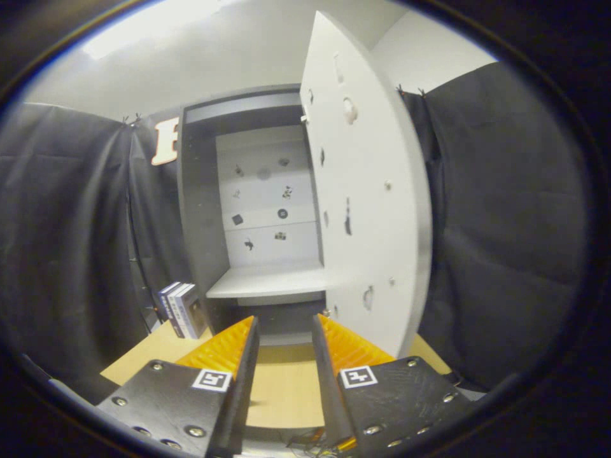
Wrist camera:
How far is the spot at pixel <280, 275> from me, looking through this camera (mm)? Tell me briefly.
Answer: Around 644 millimeters.
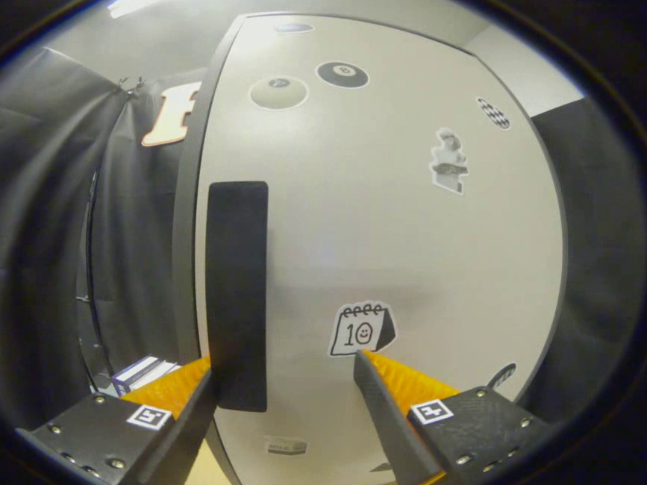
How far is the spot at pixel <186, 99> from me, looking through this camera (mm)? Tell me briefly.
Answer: Around 552 millimeters.
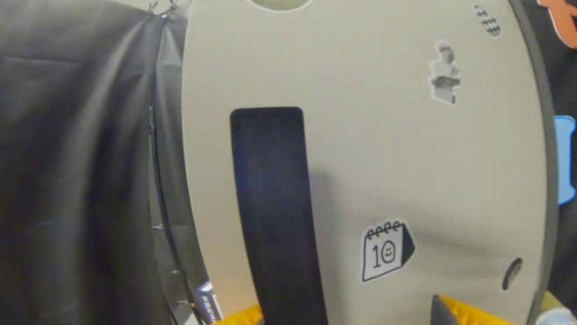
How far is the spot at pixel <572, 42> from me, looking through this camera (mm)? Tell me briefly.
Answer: Around 493 millimeters.
